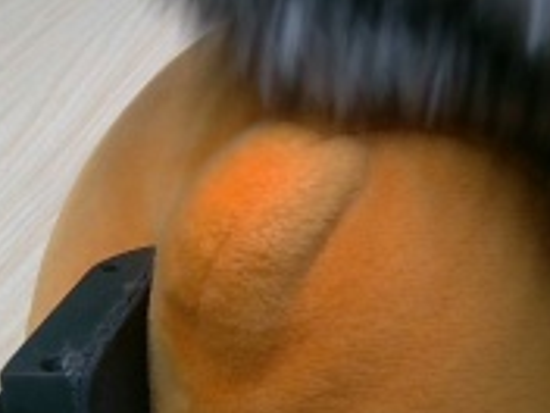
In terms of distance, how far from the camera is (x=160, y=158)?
87mm

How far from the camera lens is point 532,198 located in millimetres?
74

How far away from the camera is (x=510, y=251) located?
7.1 cm

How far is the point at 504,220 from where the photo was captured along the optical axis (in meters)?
0.07

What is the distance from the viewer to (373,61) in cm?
7.1

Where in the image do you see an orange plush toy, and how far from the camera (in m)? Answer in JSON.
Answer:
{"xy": [285, 233], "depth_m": 0.067}

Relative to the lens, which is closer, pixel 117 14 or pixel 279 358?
pixel 279 358

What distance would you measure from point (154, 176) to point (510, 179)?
0.142 feet

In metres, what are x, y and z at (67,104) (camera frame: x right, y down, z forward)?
(-0.103, -0.050, 0.351)

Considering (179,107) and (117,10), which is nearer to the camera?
(179,107)

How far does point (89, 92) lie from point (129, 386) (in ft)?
0.99

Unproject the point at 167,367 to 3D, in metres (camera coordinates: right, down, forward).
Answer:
(-0.012, 0.018, 0.076)

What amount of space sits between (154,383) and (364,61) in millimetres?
43

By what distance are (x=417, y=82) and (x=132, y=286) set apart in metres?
0.04

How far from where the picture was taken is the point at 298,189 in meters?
0.07

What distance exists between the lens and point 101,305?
7.7cm

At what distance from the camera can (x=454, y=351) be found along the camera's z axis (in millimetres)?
68
